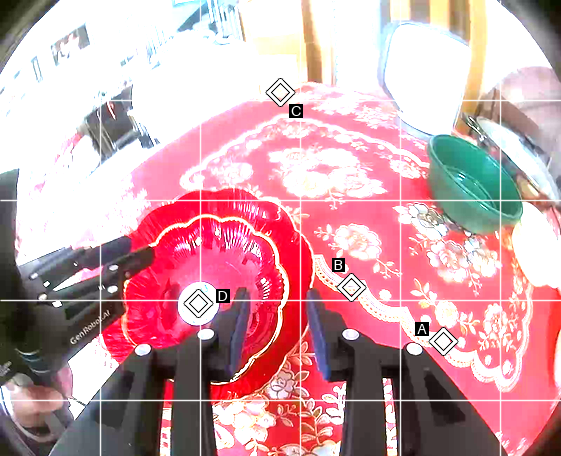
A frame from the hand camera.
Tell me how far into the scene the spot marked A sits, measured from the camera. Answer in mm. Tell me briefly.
Approximately 141 mm.
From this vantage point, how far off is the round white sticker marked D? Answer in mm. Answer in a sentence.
The round white sticker marked D sits about 190 mm away.
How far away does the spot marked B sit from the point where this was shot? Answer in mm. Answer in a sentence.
It's 188 mm away.
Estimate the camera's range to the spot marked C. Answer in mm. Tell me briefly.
Close to 519 mm.
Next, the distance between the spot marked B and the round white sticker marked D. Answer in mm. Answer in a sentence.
They're about 144 mm apart.
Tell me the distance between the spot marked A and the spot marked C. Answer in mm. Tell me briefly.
~653 mm
